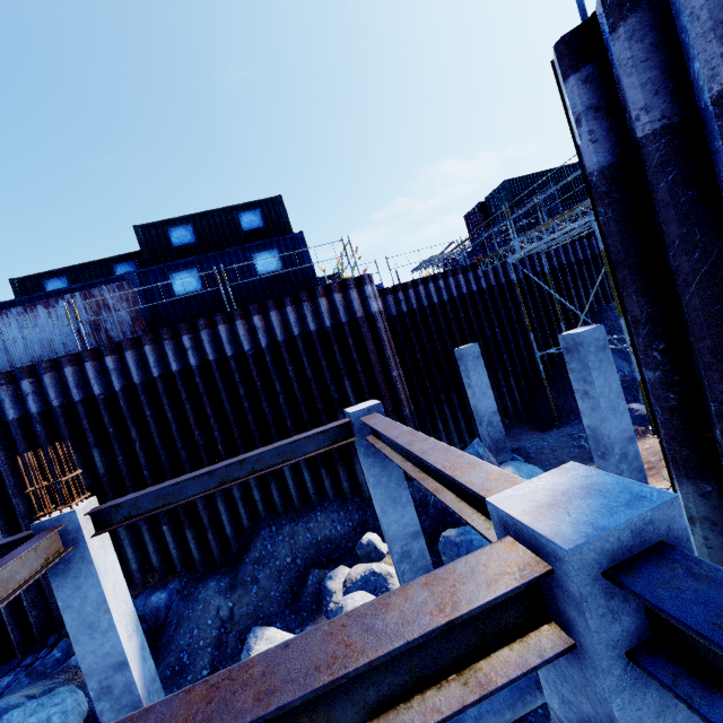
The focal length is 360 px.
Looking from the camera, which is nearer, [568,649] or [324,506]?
[568,649]

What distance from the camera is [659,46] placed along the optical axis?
9.02ft

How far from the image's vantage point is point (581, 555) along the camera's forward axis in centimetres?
147

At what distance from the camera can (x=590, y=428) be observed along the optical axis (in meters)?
7.90

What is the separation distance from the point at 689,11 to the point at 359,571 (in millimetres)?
9165

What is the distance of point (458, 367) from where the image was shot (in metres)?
16.3

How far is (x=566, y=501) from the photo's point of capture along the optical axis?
5.88 feet

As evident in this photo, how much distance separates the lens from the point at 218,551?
10.2 meters

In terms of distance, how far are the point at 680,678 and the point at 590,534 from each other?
0.54m

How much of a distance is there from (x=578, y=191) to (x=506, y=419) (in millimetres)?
17376

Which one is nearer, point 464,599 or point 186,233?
point 464,599

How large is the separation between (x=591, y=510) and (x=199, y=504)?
1066cm

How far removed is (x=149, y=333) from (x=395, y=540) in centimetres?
843

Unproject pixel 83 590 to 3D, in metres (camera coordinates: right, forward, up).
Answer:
(-4.19, 5.43, -3.44)

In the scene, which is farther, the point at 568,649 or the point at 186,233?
the point at 186,233

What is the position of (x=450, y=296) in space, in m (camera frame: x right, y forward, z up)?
(4.01, 16.33, 2.93)

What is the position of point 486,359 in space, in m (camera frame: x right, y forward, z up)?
(5.69, 16.47, 0.08)

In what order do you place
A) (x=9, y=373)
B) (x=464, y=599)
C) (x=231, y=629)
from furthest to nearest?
(x=9, y=373)
(x=231, y=629)
(x=464, y=599)

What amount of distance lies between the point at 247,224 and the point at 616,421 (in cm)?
1469

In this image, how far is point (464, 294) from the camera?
16.3 m

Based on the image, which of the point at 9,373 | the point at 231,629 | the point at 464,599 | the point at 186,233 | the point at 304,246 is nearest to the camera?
the point at 464,599

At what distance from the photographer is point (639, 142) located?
297cm

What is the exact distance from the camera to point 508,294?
17.0 metres
